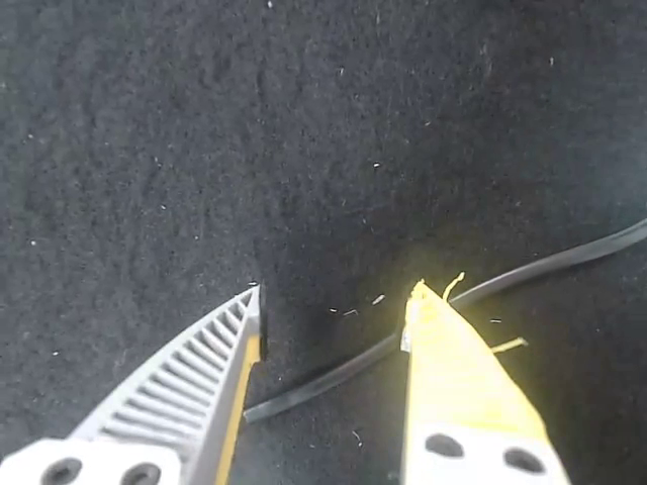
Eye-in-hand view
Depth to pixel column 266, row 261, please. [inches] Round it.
Its depth is about 6 inches.
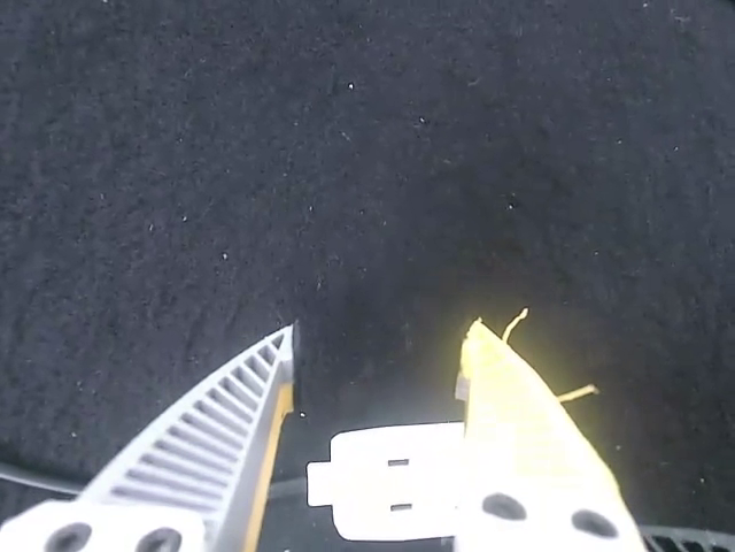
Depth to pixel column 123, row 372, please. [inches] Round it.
Its depth is about 6 inches.
